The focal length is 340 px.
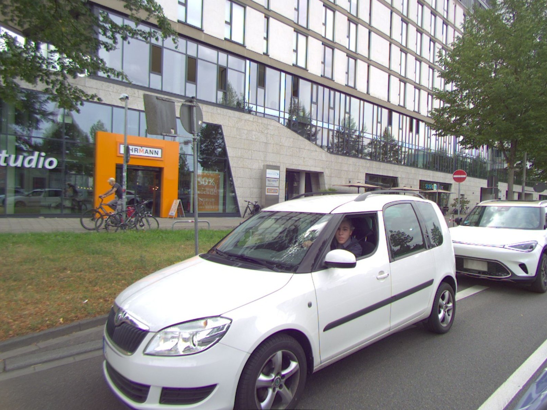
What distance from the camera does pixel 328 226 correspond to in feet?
9.88

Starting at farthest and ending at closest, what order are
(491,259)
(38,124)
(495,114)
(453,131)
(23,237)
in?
(38,124)
(453,131)
(495,114)
(23,237)
(491,259)

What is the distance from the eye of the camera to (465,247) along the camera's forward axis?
20.4ft

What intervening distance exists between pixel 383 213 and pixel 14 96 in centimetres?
734

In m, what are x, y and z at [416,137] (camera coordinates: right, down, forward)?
(15.28, -6.88, 35.58)

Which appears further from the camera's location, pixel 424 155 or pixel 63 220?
pixel 424 155

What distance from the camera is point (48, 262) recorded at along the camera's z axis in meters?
6.53

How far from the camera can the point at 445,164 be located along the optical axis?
40.1m

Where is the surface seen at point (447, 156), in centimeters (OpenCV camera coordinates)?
(2105, -569, 4038)

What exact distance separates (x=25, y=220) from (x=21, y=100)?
769cm

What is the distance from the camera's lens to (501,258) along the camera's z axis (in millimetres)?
5829

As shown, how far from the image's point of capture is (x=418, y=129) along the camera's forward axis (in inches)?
1407

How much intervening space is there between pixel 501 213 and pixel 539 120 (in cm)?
884

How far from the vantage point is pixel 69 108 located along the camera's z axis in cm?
689

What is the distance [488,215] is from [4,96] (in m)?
10.7

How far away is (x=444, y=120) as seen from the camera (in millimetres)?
18365

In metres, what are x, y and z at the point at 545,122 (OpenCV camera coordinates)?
(10.97, -3.21, 13.33)

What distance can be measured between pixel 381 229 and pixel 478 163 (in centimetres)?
5136

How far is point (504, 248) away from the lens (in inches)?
226

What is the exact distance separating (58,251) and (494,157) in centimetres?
6370

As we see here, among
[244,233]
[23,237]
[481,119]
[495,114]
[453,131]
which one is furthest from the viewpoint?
[453,131]

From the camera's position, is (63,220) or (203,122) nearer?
(203,122)
